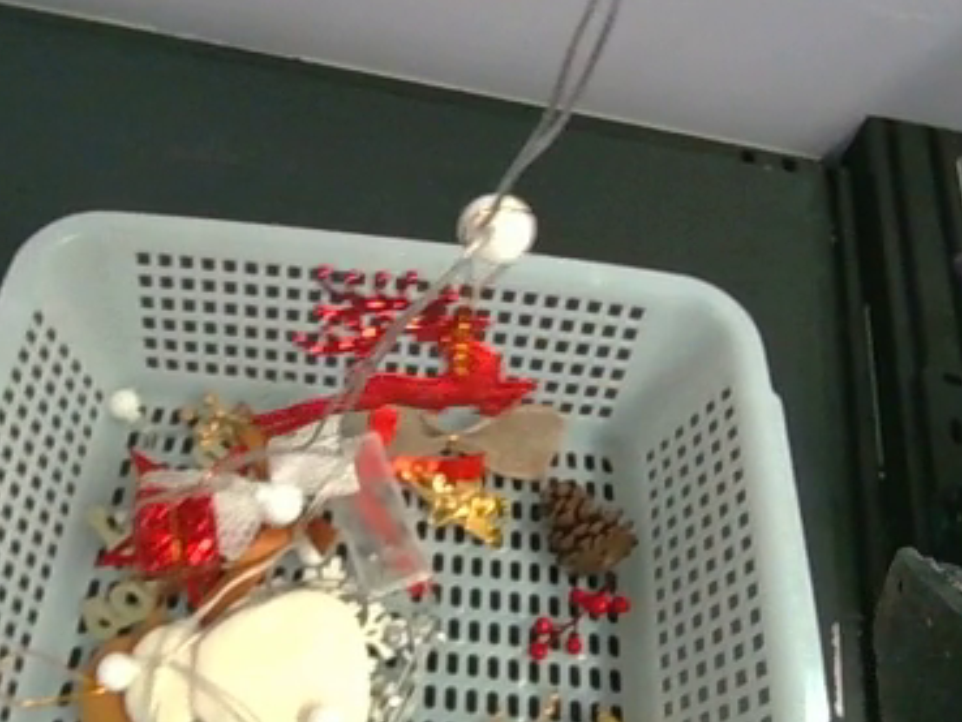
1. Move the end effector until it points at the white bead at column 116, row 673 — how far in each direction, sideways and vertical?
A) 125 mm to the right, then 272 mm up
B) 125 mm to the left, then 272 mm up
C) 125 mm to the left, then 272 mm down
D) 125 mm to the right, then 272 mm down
C
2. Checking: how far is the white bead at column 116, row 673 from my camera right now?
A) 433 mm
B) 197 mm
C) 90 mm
A
